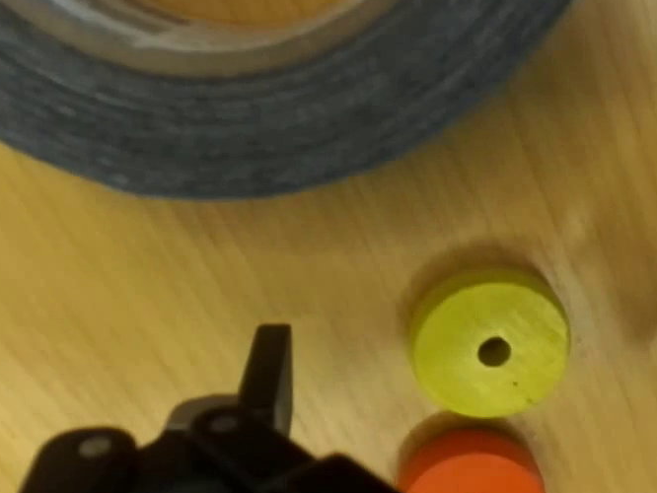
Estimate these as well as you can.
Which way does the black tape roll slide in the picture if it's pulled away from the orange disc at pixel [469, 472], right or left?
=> left
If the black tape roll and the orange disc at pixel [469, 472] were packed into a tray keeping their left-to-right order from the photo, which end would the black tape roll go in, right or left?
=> left
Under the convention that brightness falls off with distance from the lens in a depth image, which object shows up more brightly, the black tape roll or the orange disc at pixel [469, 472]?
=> the black tape roll
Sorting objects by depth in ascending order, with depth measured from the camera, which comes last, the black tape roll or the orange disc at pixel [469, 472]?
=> the orange disc
